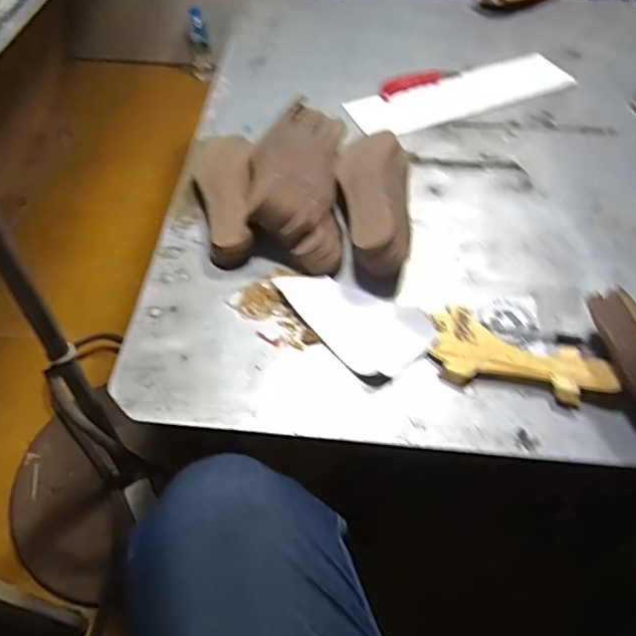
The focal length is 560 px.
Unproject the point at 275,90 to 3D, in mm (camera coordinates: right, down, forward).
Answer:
(-77, -409, 977)

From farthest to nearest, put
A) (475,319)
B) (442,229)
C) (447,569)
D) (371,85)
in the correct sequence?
(371,85), (447,569), (442,229), (475,319)

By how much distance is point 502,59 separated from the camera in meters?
1.032

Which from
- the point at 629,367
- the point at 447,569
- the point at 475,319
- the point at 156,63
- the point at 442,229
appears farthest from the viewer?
the point at 156,63

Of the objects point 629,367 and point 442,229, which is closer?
point 629,367

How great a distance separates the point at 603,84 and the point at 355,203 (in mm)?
614

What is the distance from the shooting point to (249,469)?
502mm

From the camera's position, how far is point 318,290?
0.688 meters

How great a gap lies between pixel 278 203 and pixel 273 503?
1.189 ft

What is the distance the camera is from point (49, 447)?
40.75 inches

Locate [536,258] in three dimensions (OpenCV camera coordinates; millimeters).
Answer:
(288, -80, 743)

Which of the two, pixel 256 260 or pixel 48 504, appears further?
pixel 48 504

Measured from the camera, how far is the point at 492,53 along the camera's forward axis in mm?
1044

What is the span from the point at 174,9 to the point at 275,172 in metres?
1.278

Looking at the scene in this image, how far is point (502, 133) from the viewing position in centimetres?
90.7

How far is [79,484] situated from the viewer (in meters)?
1.000

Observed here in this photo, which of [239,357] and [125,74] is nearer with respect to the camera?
[239,357]

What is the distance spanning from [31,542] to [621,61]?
4.430 ft

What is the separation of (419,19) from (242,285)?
811mm

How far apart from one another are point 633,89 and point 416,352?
71.6 cm

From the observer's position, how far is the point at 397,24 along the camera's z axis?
114.7cm

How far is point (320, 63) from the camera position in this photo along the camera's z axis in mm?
1054

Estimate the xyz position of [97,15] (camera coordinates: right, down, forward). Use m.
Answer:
(-0.678, -0.929, 1.643)
